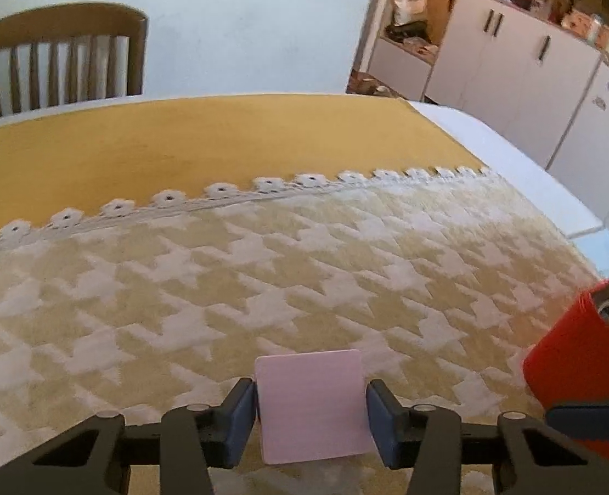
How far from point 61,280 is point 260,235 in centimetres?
12.1

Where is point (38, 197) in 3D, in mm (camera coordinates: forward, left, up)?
(237, 181, 39)

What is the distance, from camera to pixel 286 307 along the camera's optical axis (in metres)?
0.211

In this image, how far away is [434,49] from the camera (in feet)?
7.883

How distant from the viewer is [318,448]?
5.43 inches

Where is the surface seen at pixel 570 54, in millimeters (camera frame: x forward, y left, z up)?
(1529, -1271, 979)

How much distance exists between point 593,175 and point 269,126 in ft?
6.130

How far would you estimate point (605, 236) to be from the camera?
381mm

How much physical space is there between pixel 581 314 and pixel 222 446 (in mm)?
179

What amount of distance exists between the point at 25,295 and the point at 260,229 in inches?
5.68

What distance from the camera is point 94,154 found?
0.284 m

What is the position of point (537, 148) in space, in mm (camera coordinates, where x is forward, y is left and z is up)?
(1843, -1194, 538)

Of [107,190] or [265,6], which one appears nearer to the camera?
[107,190]

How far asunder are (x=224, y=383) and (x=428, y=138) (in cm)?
35.5

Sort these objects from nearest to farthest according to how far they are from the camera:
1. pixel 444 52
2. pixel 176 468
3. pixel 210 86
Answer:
pixel 176 468
pixel 210 86
pixel 444 52

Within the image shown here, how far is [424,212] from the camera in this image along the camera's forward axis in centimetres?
30.7

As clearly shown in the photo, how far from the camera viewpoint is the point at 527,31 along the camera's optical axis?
1.703m

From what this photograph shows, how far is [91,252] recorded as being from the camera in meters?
0.211

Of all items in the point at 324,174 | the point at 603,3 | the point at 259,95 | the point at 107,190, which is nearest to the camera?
the point at 107,190

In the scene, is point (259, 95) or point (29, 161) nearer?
point (29, 161)

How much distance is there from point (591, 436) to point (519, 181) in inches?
13.45

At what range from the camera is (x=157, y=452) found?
0.087 m

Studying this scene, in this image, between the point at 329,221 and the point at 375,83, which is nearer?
the point at 329,221
